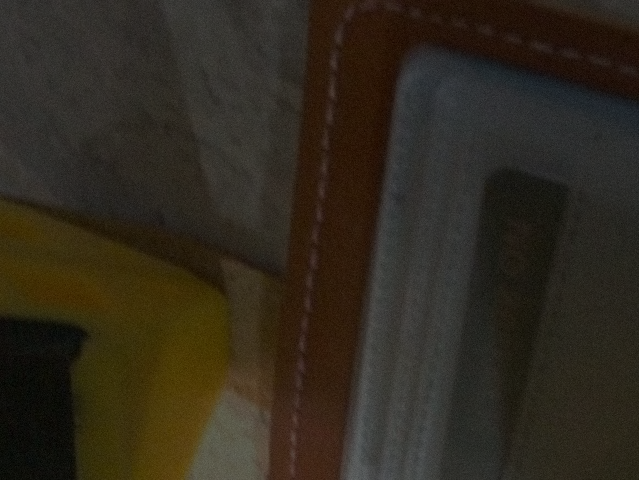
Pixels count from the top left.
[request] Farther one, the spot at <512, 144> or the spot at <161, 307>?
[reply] the spot at <161, 307>
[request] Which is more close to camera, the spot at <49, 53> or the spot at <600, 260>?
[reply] the spot at <600, 260>
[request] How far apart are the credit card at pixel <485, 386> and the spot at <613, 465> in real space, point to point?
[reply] approximately 1.5 centimetres
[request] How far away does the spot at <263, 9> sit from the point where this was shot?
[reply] approximately 9.9 centimetres
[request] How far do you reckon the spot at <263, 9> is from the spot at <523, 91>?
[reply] approximately 3.5 centimetres
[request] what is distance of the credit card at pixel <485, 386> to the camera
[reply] approximately 9.0 centimetres
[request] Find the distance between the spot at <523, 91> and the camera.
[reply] approximately 7.9 centimetres
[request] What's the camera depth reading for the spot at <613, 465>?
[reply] approximately 8.3 centimetres
